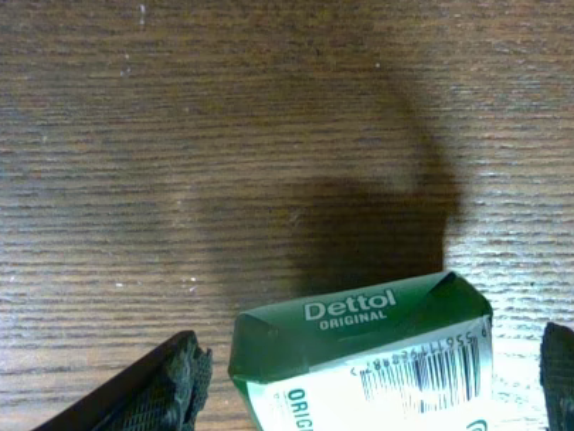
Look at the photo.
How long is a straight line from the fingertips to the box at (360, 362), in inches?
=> 0.3 inches
